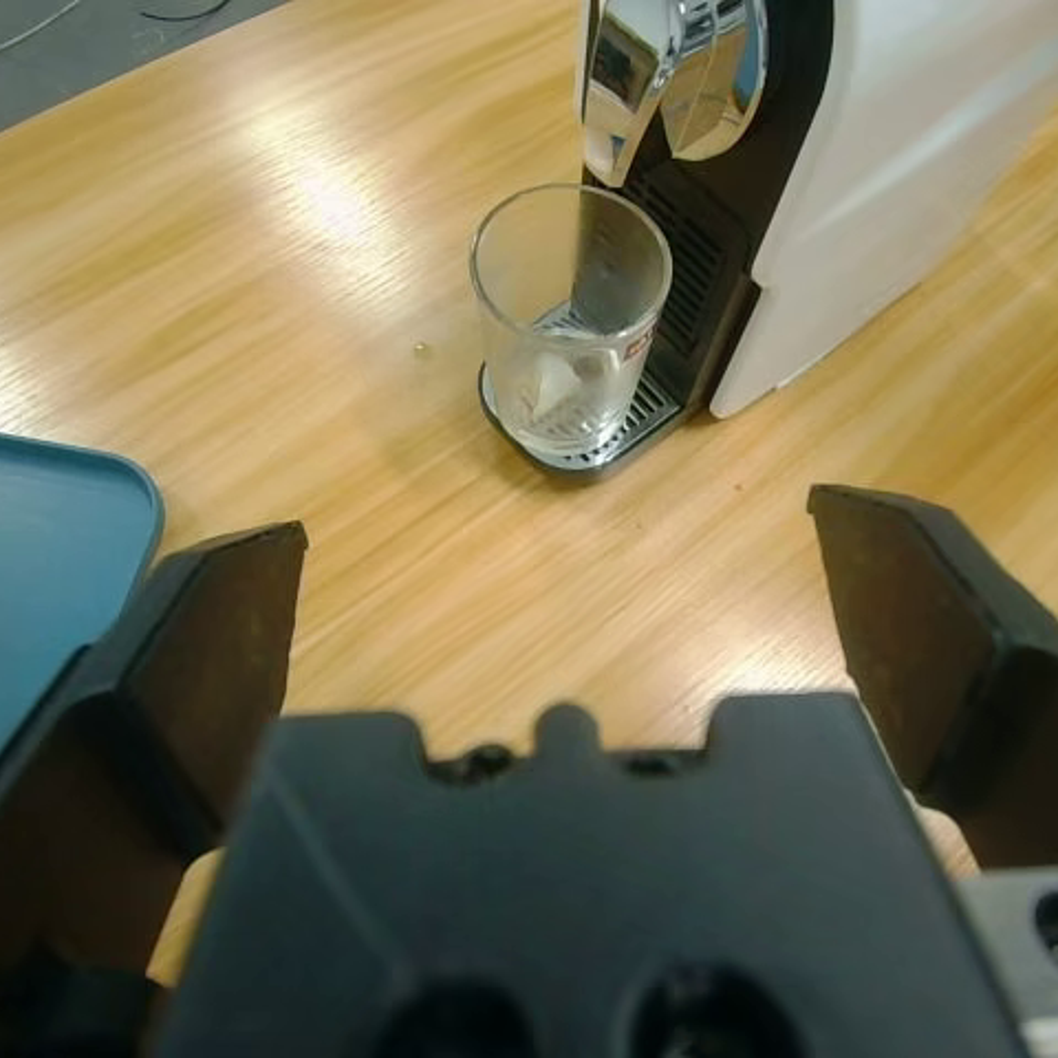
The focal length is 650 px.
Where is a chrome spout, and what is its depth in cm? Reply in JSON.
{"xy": [677, 67], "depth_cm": 17.3}
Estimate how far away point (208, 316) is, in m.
0.346
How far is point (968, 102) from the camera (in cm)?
21.9
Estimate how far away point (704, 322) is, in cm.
26.7
